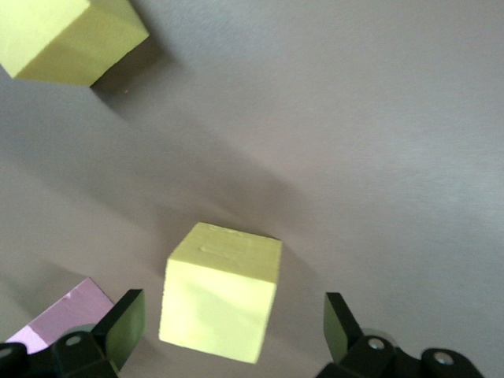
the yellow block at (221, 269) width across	6.3 centimetres
